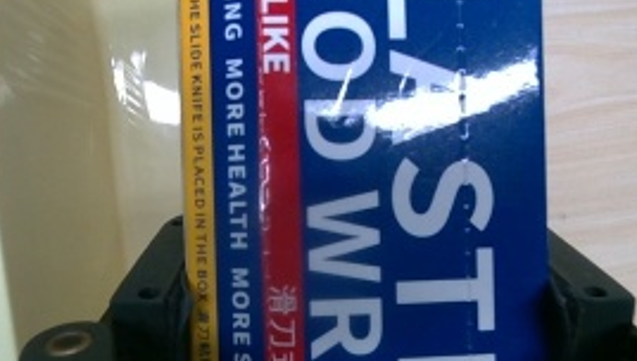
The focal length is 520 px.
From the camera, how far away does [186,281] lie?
0.255 ft

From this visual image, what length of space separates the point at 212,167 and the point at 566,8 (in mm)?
364

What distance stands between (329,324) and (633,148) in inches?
15.00

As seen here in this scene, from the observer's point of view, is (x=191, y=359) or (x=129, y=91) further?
(x=129, y=91)

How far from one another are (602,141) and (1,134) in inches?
14.63

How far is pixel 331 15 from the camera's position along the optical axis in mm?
79

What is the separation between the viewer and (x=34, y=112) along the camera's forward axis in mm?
209

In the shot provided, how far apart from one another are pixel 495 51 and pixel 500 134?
13mm

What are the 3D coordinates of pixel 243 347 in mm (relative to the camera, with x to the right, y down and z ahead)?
(-11, 25, 76)

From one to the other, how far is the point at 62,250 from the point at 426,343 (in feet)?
0.616

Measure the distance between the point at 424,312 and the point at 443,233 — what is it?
12 millimetres

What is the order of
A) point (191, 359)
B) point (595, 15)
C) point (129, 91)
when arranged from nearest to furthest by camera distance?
1. point (191, 359)
2. point (129, 91)
3. point (595, 15)

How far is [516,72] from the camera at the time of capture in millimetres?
82

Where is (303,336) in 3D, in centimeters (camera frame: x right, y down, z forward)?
(-0.2, 2.3, 7.6)

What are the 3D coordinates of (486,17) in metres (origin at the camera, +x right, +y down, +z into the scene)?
(0.026, -0.025, 0.081)

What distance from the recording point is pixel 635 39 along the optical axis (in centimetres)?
37.8

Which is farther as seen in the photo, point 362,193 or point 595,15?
point 595,15

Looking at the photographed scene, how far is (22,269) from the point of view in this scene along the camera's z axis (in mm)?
176

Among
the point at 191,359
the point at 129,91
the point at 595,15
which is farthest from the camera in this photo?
the point at 595,15

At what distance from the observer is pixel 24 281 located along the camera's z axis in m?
0.177

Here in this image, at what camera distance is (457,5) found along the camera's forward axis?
0.081 m

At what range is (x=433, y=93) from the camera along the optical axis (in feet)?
0.263
